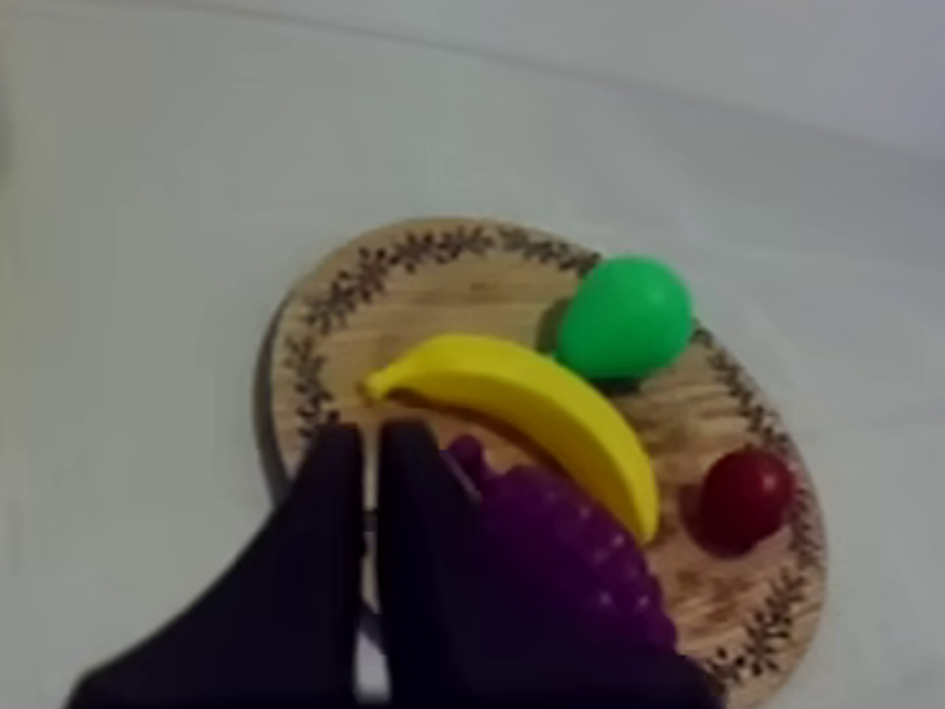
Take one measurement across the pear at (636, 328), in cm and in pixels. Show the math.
True size ≈ 6.8 cm
Opposite edges: (576, 291), (679, 355)
Size in the image = √((679 − 576)² + (355 − 291)²) = 121 px
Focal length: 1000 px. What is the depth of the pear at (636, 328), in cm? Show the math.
Distance = focal length × true size ÷ size in the image = 1000 × 6.8 ÷ 121 = 56.2 cm
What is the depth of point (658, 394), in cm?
56.7
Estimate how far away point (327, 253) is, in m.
0.567
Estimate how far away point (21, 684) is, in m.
0.326
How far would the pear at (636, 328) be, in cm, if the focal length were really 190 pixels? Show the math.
Distance = focal length × true size ÷ size in the image = 190 × 6.8 ÷ 121 = 10.7 cm
